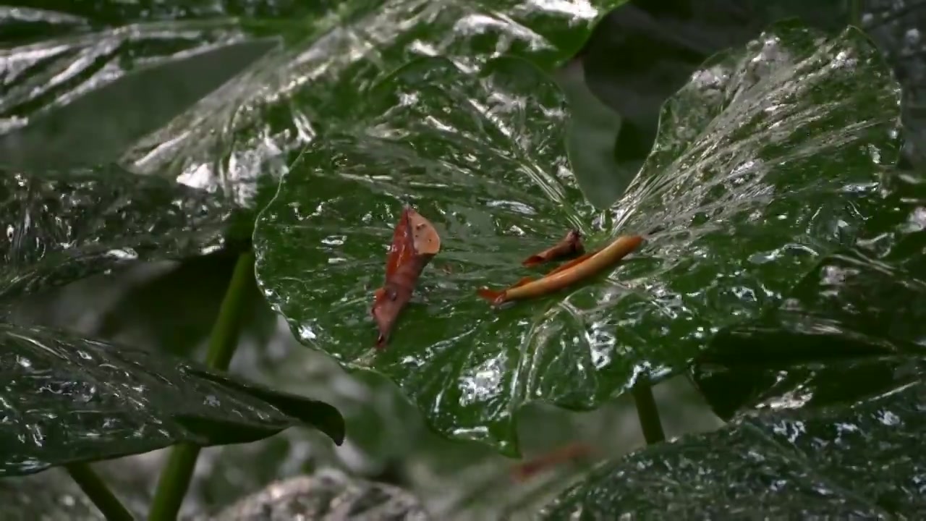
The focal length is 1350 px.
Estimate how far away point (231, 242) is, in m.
0.762
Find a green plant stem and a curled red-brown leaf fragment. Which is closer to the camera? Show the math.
Green plant stem: at (215, 361), depth: about 90.2 cm
Curled red-brown leaf fragment: at (566, 273), depth: about 61.4 cm
Comparison: 61.4 < 90.2
Closer: curled red-brown leaf fragment
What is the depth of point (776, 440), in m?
0.617
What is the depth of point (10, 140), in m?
0.904
